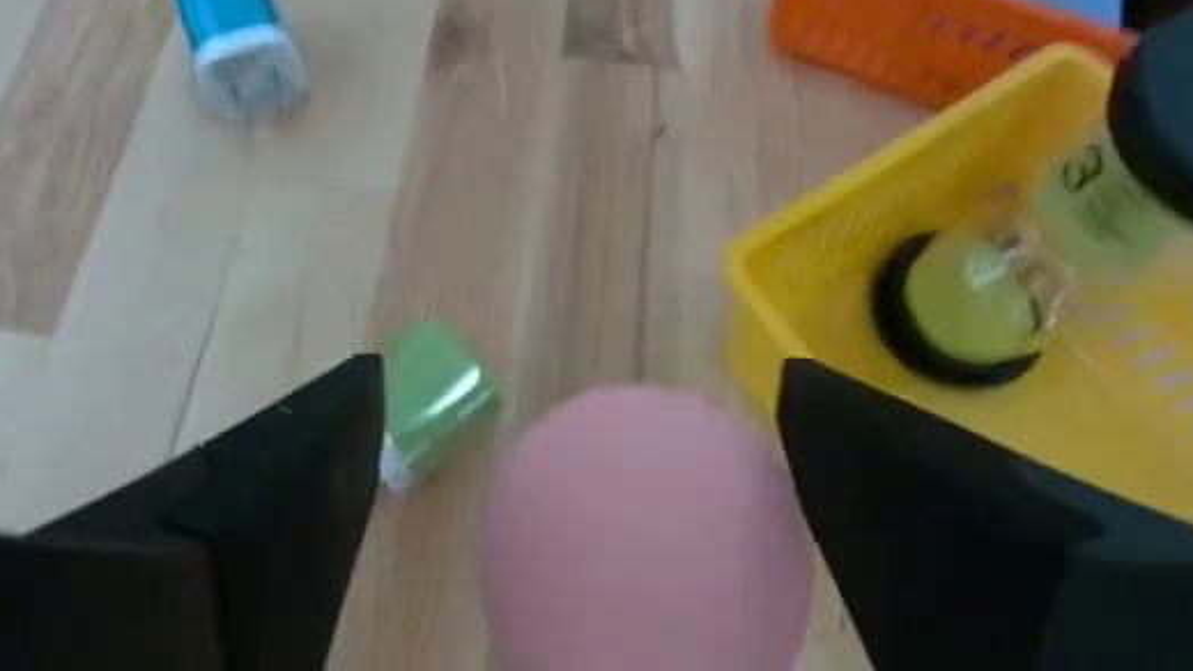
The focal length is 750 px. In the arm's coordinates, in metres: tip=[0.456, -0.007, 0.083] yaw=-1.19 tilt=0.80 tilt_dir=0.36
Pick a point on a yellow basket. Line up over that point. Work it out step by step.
Yellow basket: at (1127, 405)
Spot straight below the gripper: (546, 489)
Offset right in the picture ≈ 0.157 m
Offset up in the picture ≈ 0.022 m
Picture right, in the arm's axes = (cos(yaw), sin(yaw)) = (cos(-1.19), sin(-1.19)) = (0.372, -0.928)
Picture up, in the arm's axes = (-sin(yaw), cos(yaw)) = (0.928, 0.372)
Move = offset right × picture right + offset up × picture up = 0.157 × (0.372, -0.928) + 0.022 × (0.928, 0.372) = (0.079, -0.138) m
Goal = tip + move = (0.456, -0.007) + (0.079, -0.138) = (0.535, -0.145) m
Length of the move = √(0.079² + (-0.138)²) = 0.159 m
Already lined up (within 0.02 m)? 0.159 ≥ 0.02, so no
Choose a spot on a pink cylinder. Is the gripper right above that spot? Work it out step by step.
Pink cylinder: at (647, 559)
Spot straight below the gripper: (546, 489)
Offset right in the picture ≈ 0.004 m
Offset up in the picture ≈ -0.024 m
Picture right, in the arm's axes = (cos(yaw), sin(yaw)) = (cos(-1.19), sin(-1.19)) = (0.372, -0.928)
Picture up, in the arm's axes = (-sin(yaw), cos(yaw)) = (0.928, 0.372)
Move = offset right × picture right + offset up × picture up = 0.004 × (0.372, -0.928) + (-0.024) × (0.928, 0.372) = (-0.021, -0.013) m
Goal = tip + move = (0.456, -0.007) + (-0.021, -0.013) = (0.435, -0.020) m
Length of the move = √((-0.021)² + (-0.013)²) = 0.025 m
Lined up (within 0.02 m)? 0.025 ≥ 0.02, so no
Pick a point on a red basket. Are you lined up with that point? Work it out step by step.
Red basket: at (883, 14)
Spot straight below the gripper: (546, 489)
Offset right in the picture ≈ 0.095 m
Offset up in the picture ≈ 0.126 m
Picture right, in the arm's axes = (cos(yaw), sin(yaw)) = (cos(-1.19), sin(-1.19)) = (0.372, -0.928)
Picture up, in the arm's axes = (-sin(yaw), cos(yaw)) = (0.928, 0.372)
Move = offset right × picture right + offset up × picture up = 0.095 × (0.372, -0.928) + 0.126 × (0.928, 0.372) = (0.152, -0.041) m
Goal = tip + move = (0.456, -0.007) + (0.152, -0.041) = (0.608, -0.048) m
Length of the move = √(0.152² + (-0.041)²) = 0.157 m
Lined up (within 0.02 m)? 0.157 ≥ 0.02, so no
